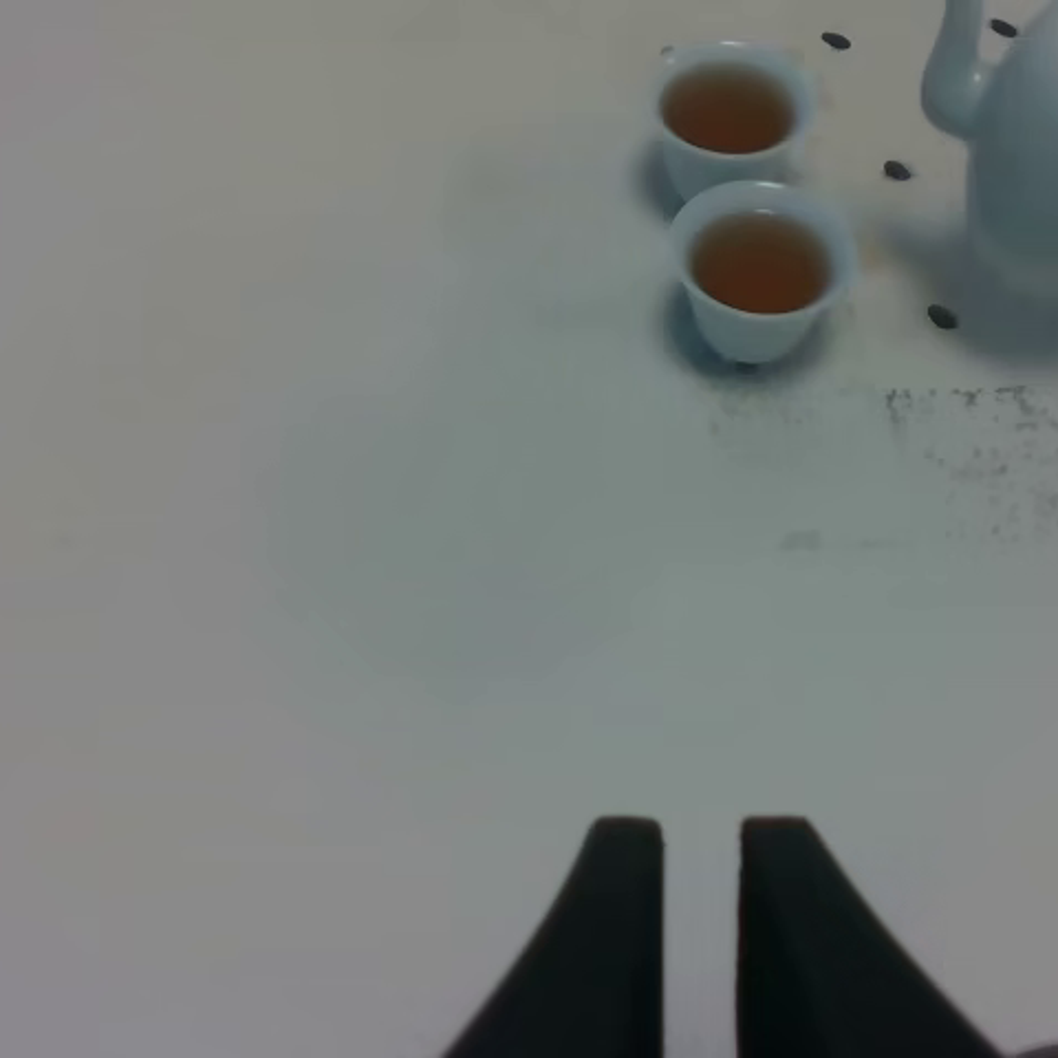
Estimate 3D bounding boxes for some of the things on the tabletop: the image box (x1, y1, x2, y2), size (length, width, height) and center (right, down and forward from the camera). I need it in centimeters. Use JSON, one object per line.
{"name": "white tea cup", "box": [670, 181, 860, 364], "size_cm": [5.5, 5.5, 3.5], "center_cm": [7.3, -7.6, 42.1]}

